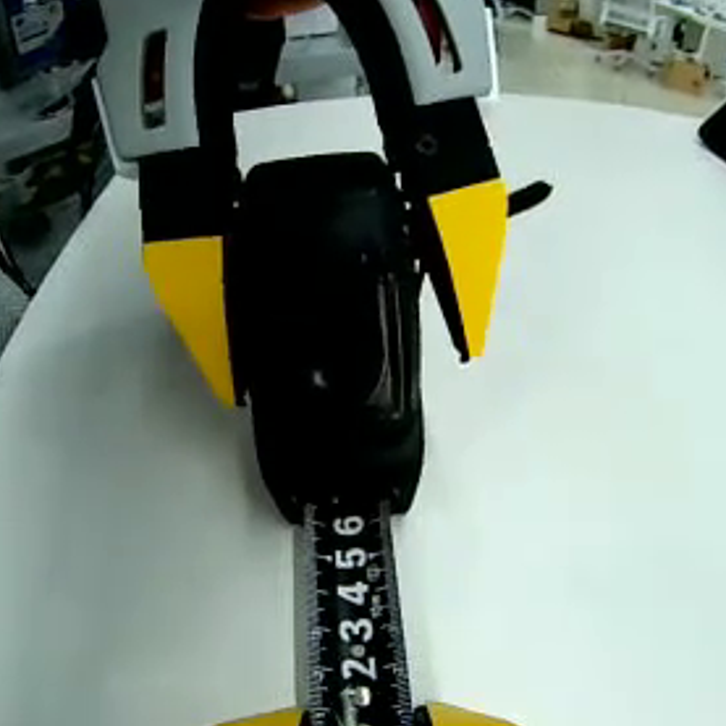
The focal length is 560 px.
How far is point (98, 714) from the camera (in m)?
0.13
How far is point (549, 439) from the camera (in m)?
0.18
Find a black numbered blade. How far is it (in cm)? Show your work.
Location: (355, 632)
Edges: (308, 636), (402, 633)
Size in pixels = √((402 − 308)² + (636 − 633)²) = 94 px
Real size ≈ 2.3 cm
Depth = focal length × real size ÷ size in pixels = 560 × 2.3 ÷ 94 = 13.7 cm
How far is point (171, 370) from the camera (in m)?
0.21
